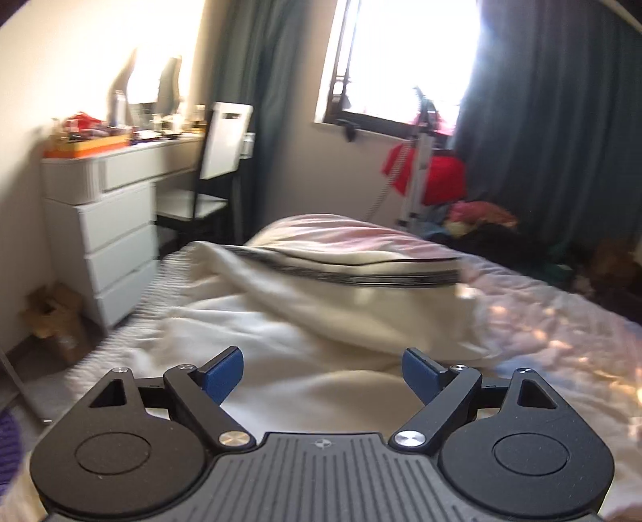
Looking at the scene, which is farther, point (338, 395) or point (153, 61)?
point (153, 61)

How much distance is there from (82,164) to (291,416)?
988 millimetres

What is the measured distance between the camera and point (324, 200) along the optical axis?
6.066 ft

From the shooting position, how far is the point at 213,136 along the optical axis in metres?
1.10

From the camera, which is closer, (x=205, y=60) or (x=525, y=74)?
(x=525, y=74)

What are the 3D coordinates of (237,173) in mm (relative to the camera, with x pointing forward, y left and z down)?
(1485, 457, -569)

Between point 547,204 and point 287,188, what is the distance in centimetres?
164.4

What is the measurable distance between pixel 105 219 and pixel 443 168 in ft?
4.65

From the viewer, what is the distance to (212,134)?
1.09 m

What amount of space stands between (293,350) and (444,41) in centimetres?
192.3

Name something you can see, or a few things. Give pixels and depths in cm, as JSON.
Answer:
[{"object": "bed", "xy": [562, 321], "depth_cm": 55.1}]

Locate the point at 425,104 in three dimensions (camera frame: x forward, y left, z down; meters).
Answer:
(0.970, -0.392, -0.680)

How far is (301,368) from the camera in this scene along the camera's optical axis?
0.982ft

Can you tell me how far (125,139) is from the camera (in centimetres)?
85.5

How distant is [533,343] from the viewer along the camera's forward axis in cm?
47.5

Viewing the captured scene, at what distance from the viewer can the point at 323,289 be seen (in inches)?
15.25

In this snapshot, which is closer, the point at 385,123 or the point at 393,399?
the point at 393,399

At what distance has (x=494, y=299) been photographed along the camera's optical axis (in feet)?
1.93
